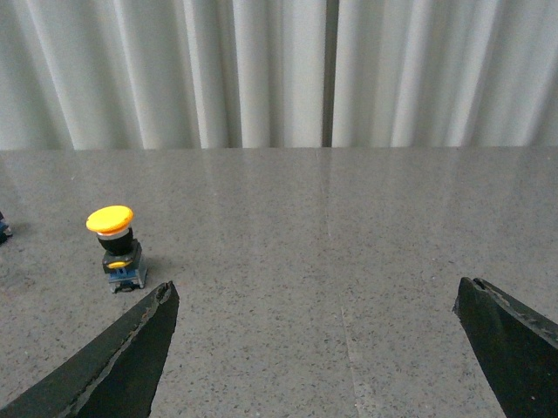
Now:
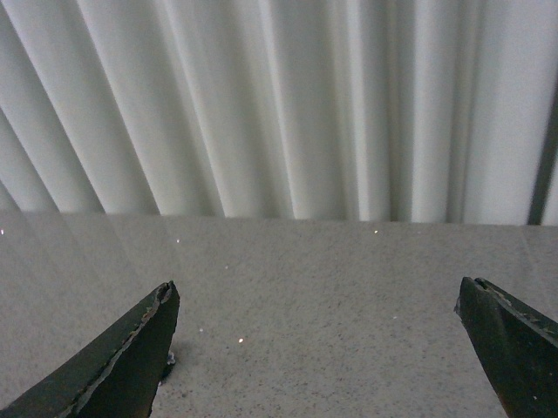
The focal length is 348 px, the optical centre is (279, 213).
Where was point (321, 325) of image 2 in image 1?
[155, 202]
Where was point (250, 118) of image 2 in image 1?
[96, 48]
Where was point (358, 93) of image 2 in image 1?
[191, 29]
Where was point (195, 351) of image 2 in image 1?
[34, 226]
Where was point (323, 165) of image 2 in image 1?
[167, 97]
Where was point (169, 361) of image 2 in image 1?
[5, 233]
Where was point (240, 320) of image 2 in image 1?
[82, 206]
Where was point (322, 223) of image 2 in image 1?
[167, 149]
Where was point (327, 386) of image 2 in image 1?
[154, 230]
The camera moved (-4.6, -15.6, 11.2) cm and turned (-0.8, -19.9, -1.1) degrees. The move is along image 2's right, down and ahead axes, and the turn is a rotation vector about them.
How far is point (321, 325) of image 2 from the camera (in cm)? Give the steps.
Same point in image 1: (155, 202)
Lens distortion: small
Without the rotation = (155, 202) rotated by (0.8, 19.9, 1.1) degrees = (281, 197)
Parallax in y = 197 - 325 = -128 px
Pixels from centre = 197 - 213 = -16 px
Depth = (focal length · move down - pixels from centre · move ahead) / parallax = (348 · (-15.6) - (-16) · 11.2) / (-128) = (-5428.8 - (-179.2)) / (-128) = -5249.6 / (-128) = 41.0 cm
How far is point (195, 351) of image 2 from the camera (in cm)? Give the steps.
Same point in image 1: (34, 226)
Lens distortion: small
Without the rotation = (34, 226) rotated by (0.8, 19.9, 1.1) degrees = (184, 217)
Parallax in y = 217 - 351 = -134 px
Pixels from centre = 217 - 213 = 4 px
Depth = (focal length · move down - pixels from centre · move ahead) / parallax = (348 · (-15.6) - 4 · 11.2) / (-134) = (-5428.8 - 44.8) / (-134) = -5473.6 / (-134) = 40.8 cm
